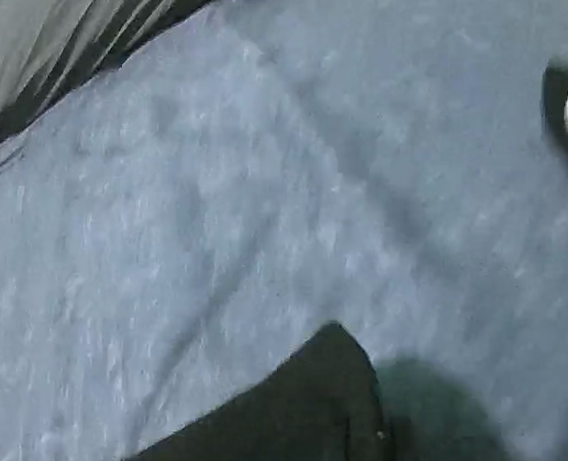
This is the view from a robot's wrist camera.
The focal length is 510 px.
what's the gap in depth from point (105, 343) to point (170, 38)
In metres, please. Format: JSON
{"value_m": 0.303}
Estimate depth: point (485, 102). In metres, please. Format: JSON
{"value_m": 0.283}
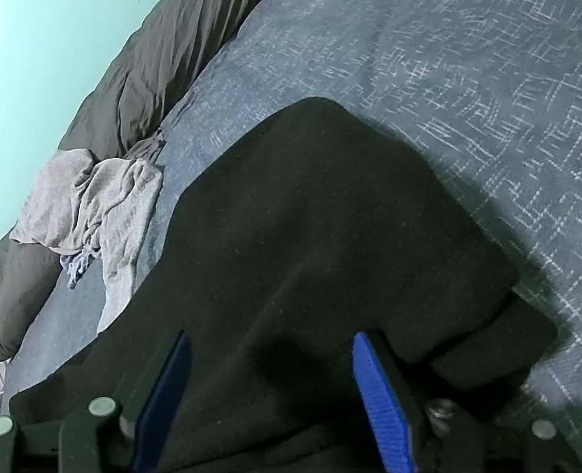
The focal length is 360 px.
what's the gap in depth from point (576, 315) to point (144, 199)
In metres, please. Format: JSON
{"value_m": 0.419}
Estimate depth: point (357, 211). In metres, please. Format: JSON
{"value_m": 0.141}
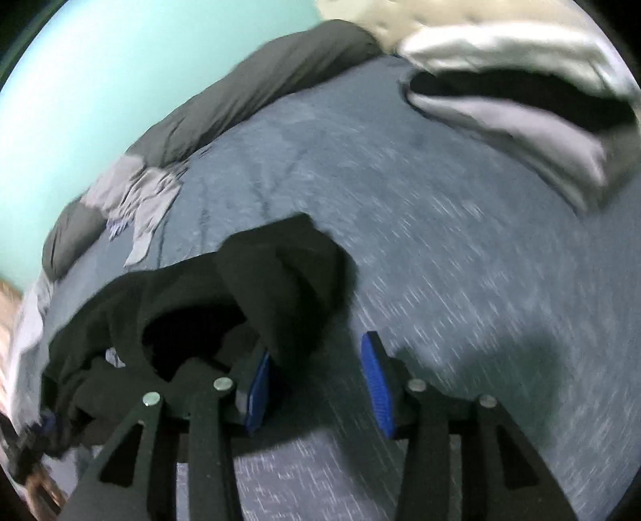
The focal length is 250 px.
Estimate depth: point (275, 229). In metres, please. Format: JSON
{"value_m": 0.220}
